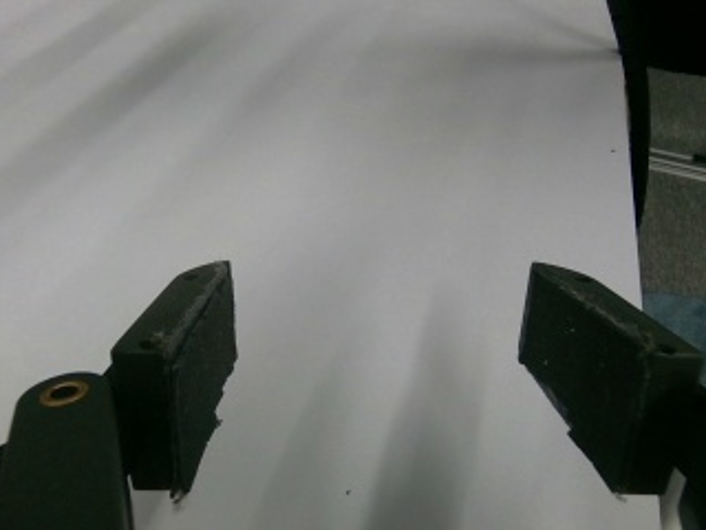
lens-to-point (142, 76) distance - 9.5 inches.
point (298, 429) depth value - 5.3 inches.
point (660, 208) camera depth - 45.0 inches.
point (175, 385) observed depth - 2.6 inches.
